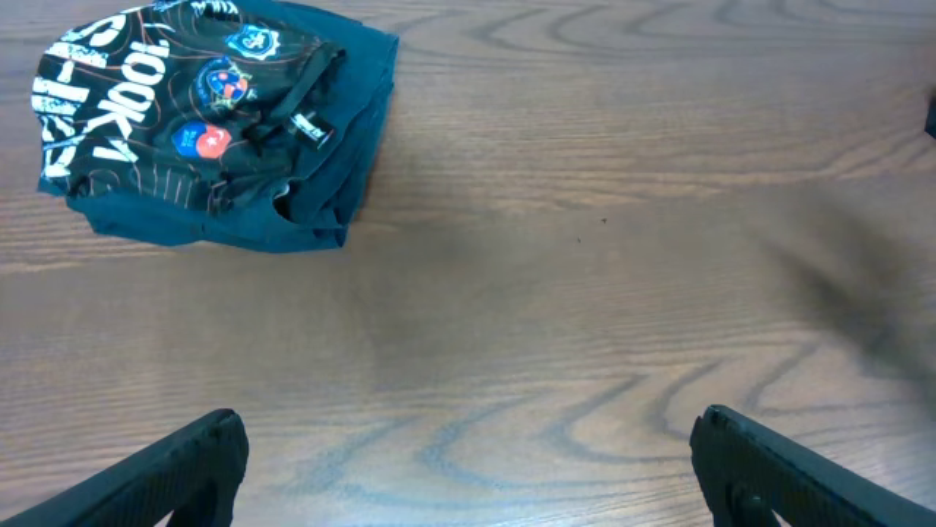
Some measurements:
| the cloth seen at (209, 104) lateral offset from jaws | left by 204 millimetres |
| the black care label seen at (310, 126) left-right relation to gripper | left |
| fingertips to the black care label seen at (310, 126) along approach axis | 363 millimetres |
